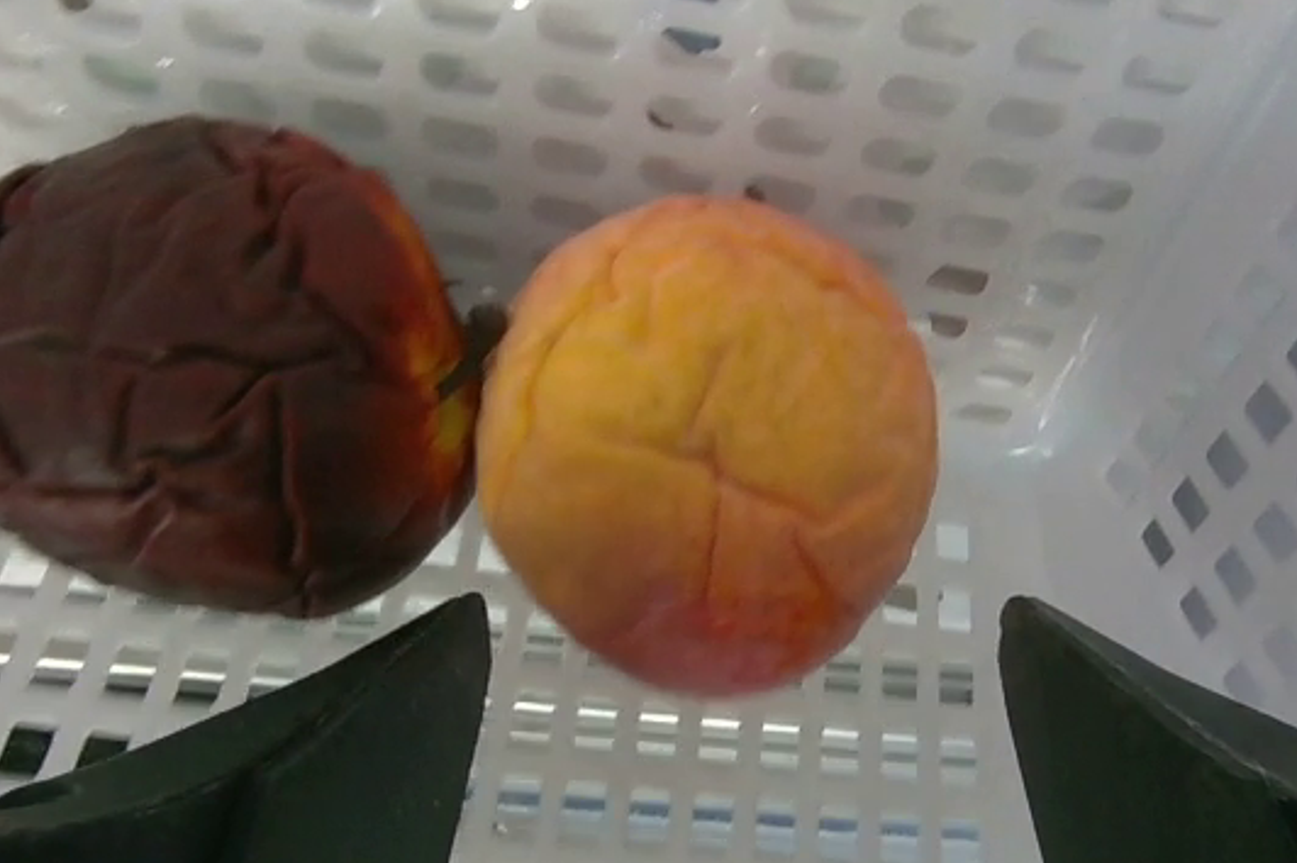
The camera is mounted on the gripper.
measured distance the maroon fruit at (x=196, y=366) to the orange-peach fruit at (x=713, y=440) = 5.9 centimeters
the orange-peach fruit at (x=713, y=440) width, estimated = 5.9 centimeters
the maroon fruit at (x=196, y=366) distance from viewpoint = 10.7 centimeters
